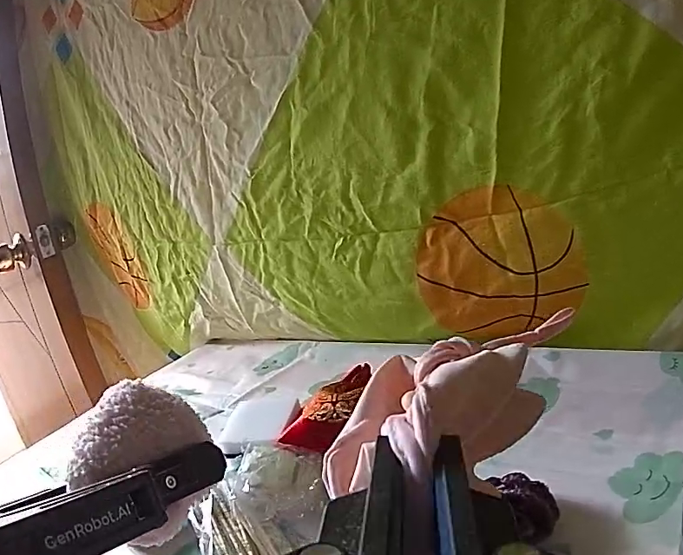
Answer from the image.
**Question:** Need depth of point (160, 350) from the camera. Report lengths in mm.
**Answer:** 854 millimeters

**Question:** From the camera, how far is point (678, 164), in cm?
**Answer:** 30.3 centimeters

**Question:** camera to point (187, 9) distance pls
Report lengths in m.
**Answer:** 0.509 meters

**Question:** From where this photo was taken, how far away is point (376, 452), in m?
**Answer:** 0.115 meters

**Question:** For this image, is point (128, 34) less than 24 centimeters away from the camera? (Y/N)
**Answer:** N

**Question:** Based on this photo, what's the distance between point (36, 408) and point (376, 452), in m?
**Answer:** 1.284 meters

